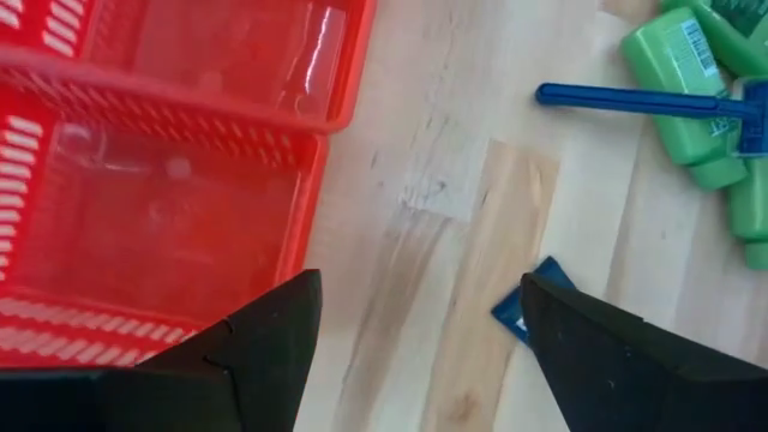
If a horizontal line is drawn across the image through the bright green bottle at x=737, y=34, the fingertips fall below it.
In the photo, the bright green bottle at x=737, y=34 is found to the right of the gripper.
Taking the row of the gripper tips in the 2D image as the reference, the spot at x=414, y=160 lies above it.
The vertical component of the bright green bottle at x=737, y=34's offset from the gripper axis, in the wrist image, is 0.080 metres up.
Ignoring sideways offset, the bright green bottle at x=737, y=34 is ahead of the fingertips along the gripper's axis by 0.143 metres.
